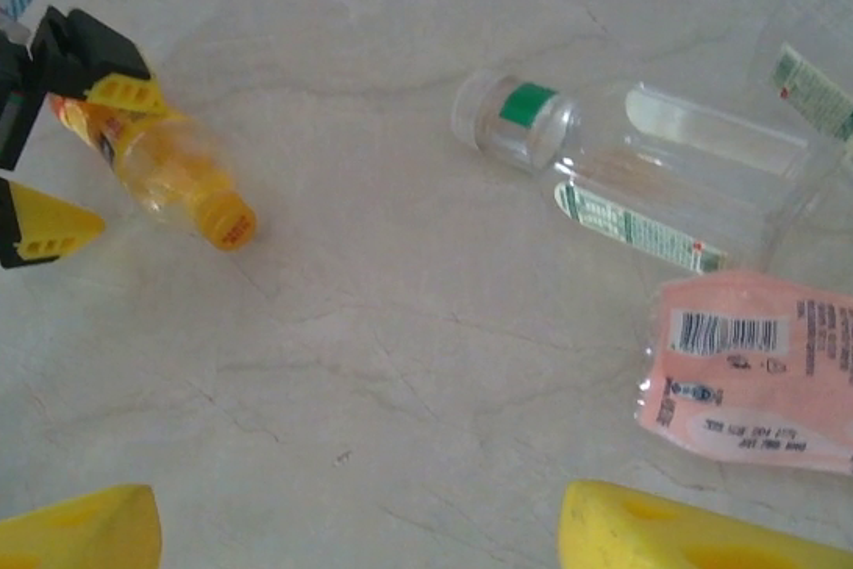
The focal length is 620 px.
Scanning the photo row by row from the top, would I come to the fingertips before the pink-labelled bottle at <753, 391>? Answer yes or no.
no
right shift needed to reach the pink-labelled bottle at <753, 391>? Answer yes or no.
yes
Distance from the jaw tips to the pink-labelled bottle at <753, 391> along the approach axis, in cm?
9.8 centimetres
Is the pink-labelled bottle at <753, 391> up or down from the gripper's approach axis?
down
